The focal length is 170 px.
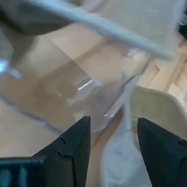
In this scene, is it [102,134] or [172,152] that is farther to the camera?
[102,134]

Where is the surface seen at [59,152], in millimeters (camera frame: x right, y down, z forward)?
(-12, 22, 62)

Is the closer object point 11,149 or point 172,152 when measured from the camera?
point 172,152

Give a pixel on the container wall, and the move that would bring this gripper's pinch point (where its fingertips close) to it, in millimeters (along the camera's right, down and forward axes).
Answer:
(64, 98), offset (-59, -12, 150)

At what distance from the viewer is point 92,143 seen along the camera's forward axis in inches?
9.52

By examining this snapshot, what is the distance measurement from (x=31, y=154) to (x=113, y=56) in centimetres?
25.5

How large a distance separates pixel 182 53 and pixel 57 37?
43.1 centimetres

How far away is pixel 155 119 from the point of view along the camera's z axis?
324mm

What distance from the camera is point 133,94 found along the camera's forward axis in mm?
322

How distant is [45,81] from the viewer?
0.260 meters

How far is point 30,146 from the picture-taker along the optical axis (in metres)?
0.204

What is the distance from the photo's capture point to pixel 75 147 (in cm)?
6.6

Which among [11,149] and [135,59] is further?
[135,59]

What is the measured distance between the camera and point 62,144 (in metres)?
0.069

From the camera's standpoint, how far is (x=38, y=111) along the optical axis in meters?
0.231

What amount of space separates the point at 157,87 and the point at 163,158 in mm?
338

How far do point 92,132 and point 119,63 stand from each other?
7.09 inches

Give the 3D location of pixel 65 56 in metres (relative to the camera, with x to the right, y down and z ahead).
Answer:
(-0.049, -0.067, 0.306)
